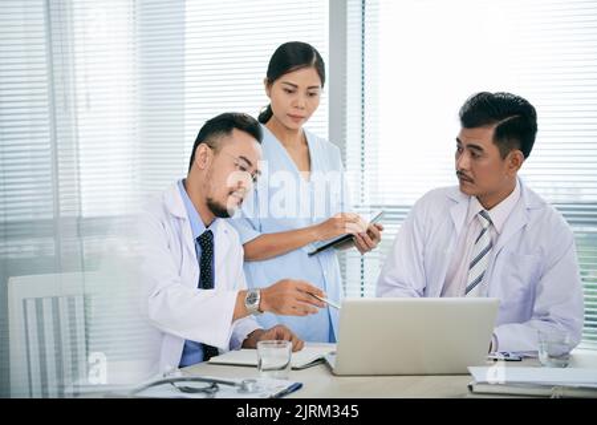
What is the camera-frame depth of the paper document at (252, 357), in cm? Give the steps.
Edges: (208, 360), (335, 350)
Physical size across the line of sight ≈ 30.5 cm
Apparent size = √((335 − 208)² + (360 − 350)²) = 127 px
Focal length ≈ 740 px
Depth = focal length × physical size / apparent size = 740 × 30.5 / 127 = 177.7 cm
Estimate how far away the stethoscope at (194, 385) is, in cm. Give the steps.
Edges: (132, 389), (246, 389)
Physical size across the line of sight ≈ 22.5 cm
Apparent size = 246 − 132 = 114 px
Depth = focal length × physical size / apparent size = 740 × 22.5 / 114 = 146.1 cm
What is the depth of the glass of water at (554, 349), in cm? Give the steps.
Edges: (555, 331), (555, 367)
Physical size across the line of sight ≈ 8.1 cm
Apparent size = 367 − 331 = 36 px
Depth = focal length × physical size / apparent size = 740 × 8.1 / 36 = 166.5 cm
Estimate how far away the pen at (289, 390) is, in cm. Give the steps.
Edges: (273, 397), (302, 383)
Physical size across the line of sight ≈ 6.3 cm
Apparent size = √((302 − 273)² + (397 − 383)²) = 32 px
Depth = focal length × physical size / apparent size = 740 × 6.3 / 32 = 145.7 cm
